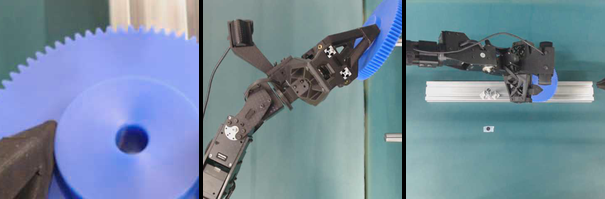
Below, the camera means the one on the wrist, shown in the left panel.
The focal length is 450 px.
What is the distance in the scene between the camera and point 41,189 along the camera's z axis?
0.500ft

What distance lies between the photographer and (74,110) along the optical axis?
164 millimetres

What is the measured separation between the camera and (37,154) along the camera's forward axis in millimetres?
150

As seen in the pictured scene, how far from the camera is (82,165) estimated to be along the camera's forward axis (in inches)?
6.15

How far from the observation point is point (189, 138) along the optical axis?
157 millimetres

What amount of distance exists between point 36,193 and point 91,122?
31mm

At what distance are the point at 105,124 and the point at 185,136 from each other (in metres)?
0.029

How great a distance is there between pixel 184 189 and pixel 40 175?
0.048 meters

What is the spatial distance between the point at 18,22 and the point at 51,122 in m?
0.092

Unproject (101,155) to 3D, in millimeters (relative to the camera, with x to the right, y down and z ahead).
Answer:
(1, 19, 157)

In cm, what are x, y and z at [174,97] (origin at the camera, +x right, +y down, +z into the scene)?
(2.7, -0.1, 16.2)

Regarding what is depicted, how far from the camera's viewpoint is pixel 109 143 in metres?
0.158

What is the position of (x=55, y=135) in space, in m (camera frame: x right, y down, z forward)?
(-0.015, 0.013, 0.161)

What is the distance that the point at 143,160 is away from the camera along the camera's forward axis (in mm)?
155

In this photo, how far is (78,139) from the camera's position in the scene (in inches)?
6.30

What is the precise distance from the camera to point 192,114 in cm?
16.0
